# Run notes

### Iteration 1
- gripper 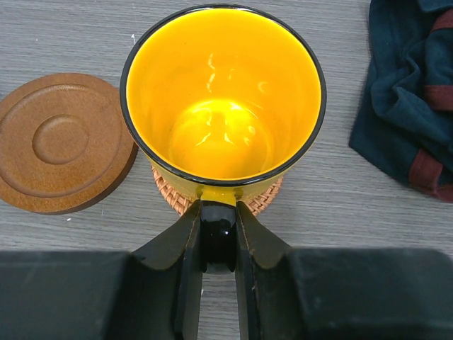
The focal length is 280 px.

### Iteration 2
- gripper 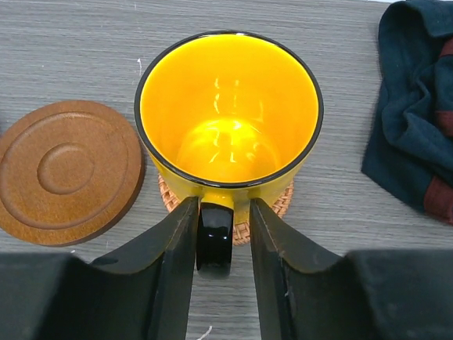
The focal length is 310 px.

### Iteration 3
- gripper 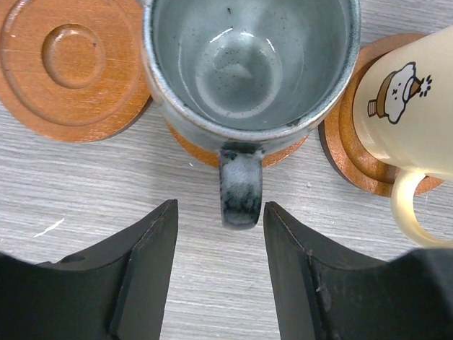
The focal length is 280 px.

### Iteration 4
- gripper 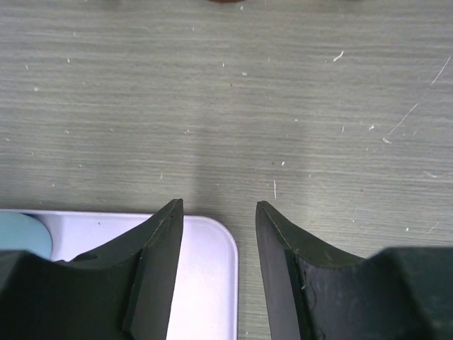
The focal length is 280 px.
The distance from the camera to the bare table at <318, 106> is 25.4 centimetres.
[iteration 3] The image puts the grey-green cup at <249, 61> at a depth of 18.1 centimetres.
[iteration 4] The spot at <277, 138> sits 25.5 centimetres from the camera.
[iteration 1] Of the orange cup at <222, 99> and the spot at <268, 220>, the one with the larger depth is the spot at <268, 220>.
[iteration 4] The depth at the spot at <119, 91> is 26.6 centimetres.
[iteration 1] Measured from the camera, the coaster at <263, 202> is 19.3 centimetres away.
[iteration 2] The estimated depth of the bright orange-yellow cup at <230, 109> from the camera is 17.1 centimetres.
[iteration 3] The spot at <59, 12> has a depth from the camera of 17.8 centimetres.
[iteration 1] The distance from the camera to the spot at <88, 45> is 24.0 centimetres.
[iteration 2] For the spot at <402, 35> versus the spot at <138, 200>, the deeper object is the spot at <402, 35>.
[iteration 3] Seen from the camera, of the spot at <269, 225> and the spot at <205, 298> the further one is the spot at <205, 298>.
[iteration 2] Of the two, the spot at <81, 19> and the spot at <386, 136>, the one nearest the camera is the spot at <386, 136>.
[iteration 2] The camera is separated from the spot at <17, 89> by 25.3 centimetres.
